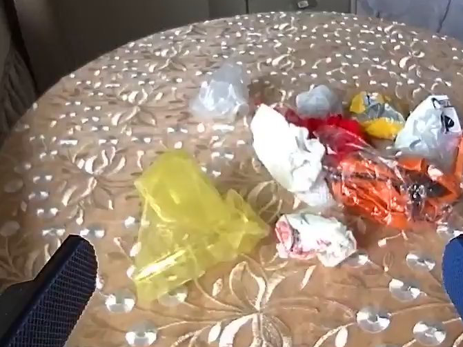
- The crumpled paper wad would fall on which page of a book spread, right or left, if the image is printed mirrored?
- Left.
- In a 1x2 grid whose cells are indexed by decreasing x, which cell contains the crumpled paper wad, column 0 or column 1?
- Column 0.
